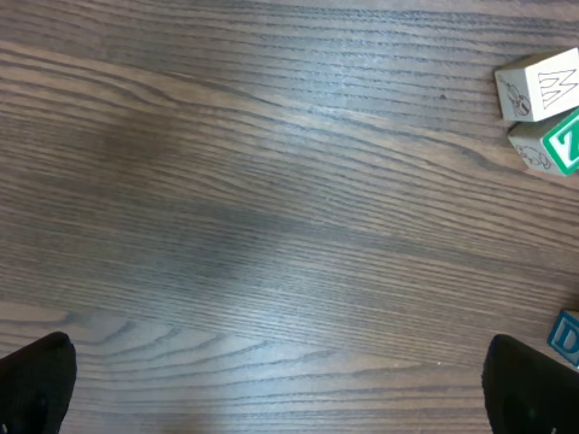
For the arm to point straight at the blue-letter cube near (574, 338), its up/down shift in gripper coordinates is 121 millimeters down.
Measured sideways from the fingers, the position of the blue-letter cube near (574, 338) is 209 millimeters right.
